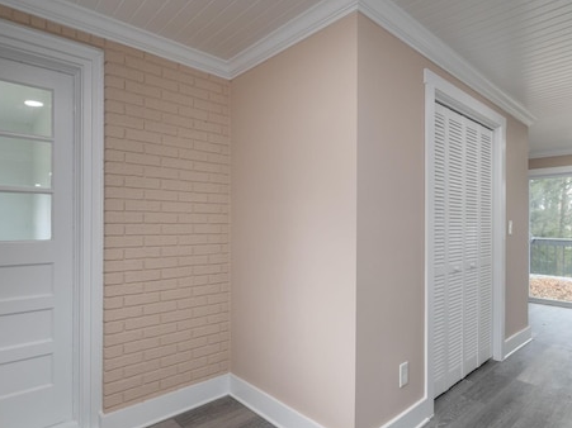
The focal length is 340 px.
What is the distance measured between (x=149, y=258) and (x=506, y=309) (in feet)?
10.7

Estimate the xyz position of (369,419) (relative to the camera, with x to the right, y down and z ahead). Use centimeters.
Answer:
(46, 113, 178)

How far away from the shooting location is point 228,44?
2410 mm

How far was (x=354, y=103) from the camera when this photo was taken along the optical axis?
5.82ft

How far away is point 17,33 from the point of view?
6.40ft

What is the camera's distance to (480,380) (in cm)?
267

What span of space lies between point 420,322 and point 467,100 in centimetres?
174

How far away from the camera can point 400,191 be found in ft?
6.61

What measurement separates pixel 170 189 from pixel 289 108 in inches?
38.7

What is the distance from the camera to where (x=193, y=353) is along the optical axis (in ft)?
8.10

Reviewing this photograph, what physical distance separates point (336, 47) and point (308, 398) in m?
2.03

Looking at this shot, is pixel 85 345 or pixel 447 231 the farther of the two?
pixel 447 231

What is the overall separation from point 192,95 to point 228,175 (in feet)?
2.05

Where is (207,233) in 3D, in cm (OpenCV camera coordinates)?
(-58, 15, 259)

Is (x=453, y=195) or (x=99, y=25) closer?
(x=99, y=25)

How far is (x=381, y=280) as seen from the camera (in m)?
1.88

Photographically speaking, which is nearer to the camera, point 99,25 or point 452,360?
point 99,25

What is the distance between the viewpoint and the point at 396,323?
197cm

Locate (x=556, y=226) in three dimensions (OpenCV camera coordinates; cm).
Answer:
(443, 20, 525)

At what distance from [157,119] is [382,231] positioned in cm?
165

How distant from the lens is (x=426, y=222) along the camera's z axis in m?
2.18
